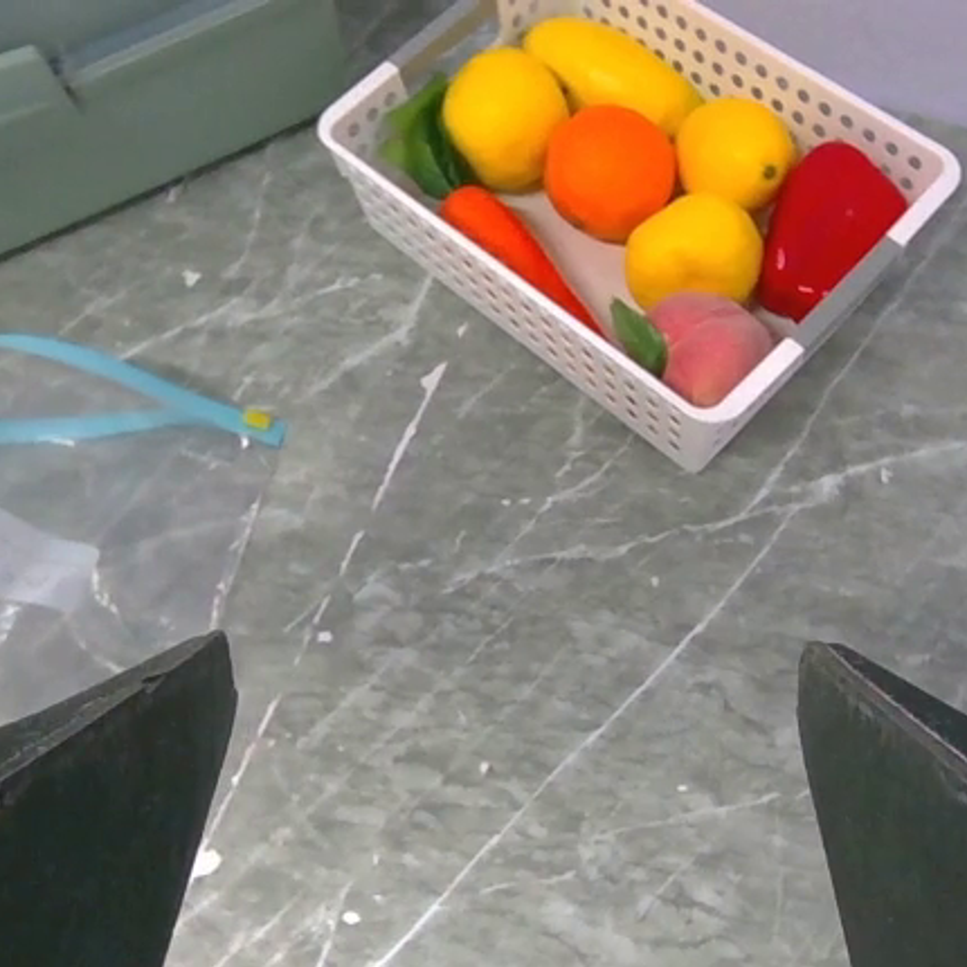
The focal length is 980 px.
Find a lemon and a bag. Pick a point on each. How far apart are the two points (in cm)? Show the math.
Lemon: at (729, 145), depth: about 53.9 cm
Bag: at (55, 504), depth: about 56.3 cm
Offset in the image plane: about 43.4 cm
Depth offset = 56.3 - 53.9 = 2.4 cm
Straight-line distance = sqrt(offset in the image plane^2 + depth offset^2) = sqrt(43.4^2 + 2.4^2) = 43.5 cm
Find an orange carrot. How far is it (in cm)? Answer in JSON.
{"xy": [477, 212], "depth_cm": 55.7}
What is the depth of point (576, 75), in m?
0.581
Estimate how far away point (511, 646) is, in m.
0.513
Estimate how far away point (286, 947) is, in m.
0.467
